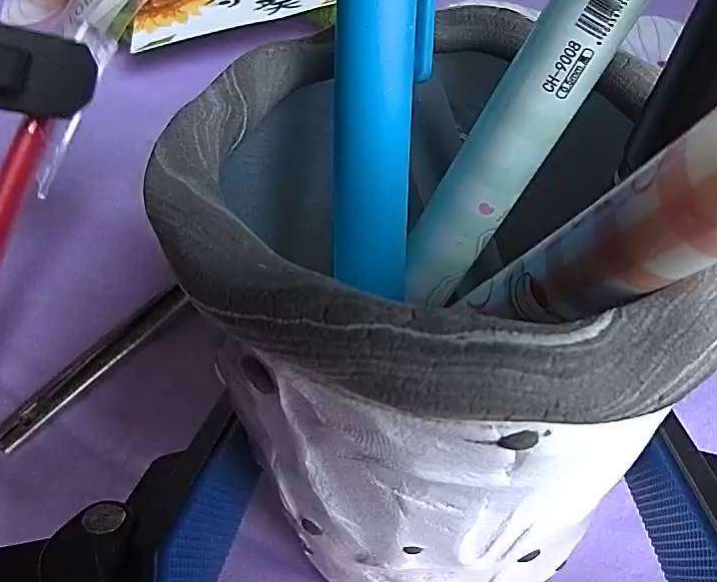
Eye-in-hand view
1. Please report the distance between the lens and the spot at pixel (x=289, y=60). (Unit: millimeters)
Maybe 82mm.
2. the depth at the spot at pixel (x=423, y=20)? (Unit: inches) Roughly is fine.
Roughly 3in.
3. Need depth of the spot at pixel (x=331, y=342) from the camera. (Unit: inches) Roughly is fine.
The spot at pixel (x=331, y=342) sits about 2in away.
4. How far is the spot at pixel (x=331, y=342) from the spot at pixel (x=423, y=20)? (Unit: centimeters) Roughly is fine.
Somewhere around 5cm.
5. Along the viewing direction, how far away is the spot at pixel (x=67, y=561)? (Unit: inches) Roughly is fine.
About 3in from the camera.
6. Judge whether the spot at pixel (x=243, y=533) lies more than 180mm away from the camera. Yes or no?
No.
